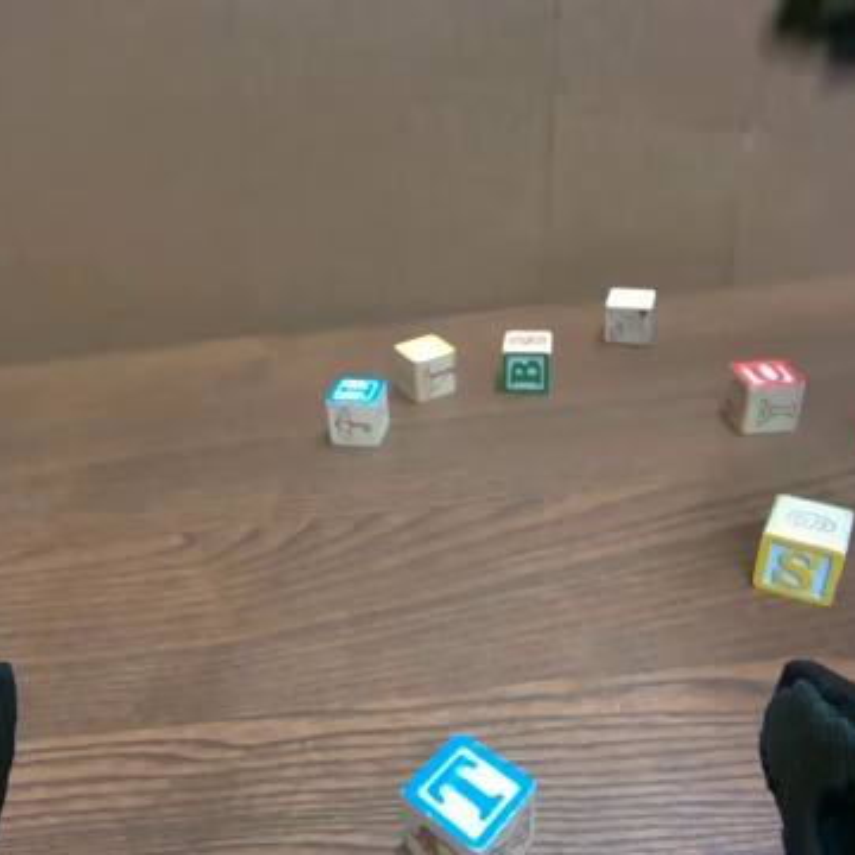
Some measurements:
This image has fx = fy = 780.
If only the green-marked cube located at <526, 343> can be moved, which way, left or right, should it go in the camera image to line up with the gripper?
left
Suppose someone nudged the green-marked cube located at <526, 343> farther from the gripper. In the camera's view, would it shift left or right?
right
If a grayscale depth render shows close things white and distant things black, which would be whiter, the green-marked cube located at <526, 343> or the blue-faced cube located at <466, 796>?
the blue-faced cube
